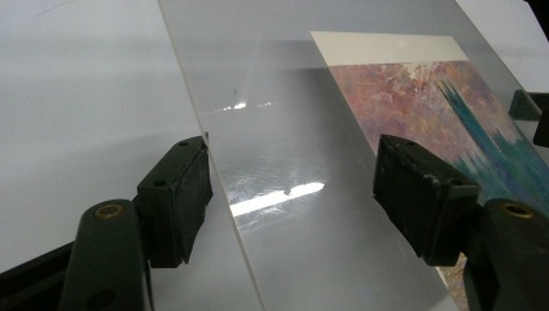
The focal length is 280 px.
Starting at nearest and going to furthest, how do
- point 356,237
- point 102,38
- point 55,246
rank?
point 55,246, point 102,38, point 356,237

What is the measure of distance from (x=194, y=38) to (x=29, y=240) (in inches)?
4.08

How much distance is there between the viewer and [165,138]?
117 millimetres

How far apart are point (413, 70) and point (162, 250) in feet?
0.511

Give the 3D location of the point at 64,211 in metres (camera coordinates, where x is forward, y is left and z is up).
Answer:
(0.096, 0.072, -0.019)

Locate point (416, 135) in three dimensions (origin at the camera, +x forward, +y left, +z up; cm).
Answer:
(13.3, -6.7, 1.0)

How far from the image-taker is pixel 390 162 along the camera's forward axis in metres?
0.091

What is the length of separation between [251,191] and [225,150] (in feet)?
0.071

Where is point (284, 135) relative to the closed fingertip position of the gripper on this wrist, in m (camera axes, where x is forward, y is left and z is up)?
(0.035, 0.000, 0.006)

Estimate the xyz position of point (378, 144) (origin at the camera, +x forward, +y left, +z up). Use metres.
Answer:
(0.108, -0.040, 0.004)

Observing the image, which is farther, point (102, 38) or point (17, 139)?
point (102, 38)

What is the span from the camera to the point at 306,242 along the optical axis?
13.1 centimetres

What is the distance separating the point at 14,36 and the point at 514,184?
23.5 centimetres

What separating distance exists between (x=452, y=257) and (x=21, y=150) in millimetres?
138

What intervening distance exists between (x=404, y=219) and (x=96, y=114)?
11.6cm

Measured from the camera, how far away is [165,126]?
118 millimetres

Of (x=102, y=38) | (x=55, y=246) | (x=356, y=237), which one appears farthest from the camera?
(x=356, y=237)

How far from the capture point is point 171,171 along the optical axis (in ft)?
0.245

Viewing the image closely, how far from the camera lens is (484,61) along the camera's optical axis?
0.891 feet

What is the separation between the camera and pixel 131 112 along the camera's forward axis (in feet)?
0.374

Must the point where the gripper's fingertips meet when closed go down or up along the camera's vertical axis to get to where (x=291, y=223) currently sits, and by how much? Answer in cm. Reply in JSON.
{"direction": "down", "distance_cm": 3.6}

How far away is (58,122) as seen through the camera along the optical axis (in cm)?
10.2

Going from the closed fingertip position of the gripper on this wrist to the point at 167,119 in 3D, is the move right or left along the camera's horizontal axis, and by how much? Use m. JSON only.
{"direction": "left", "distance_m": 0.050}

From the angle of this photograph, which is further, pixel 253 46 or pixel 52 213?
pixel 253 46

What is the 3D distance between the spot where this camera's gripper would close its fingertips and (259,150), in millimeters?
29

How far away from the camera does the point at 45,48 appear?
4.17 inches
